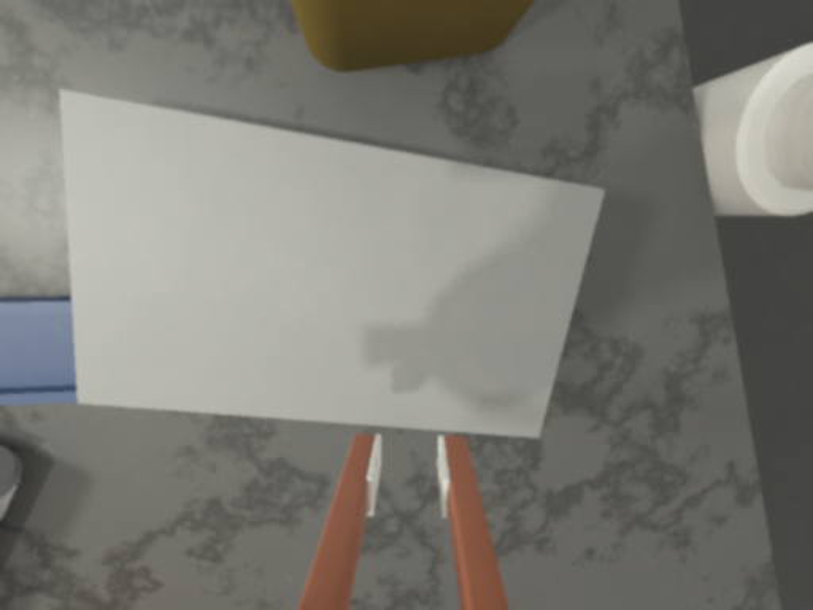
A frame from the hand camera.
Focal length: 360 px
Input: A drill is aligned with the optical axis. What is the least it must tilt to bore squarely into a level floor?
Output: 15°
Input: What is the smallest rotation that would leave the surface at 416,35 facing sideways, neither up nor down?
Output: 0°
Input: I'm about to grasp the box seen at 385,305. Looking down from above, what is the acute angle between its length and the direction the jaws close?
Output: 8°
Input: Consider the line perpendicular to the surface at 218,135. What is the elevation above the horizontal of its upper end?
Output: 90°
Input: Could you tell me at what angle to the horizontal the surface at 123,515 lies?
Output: 0°
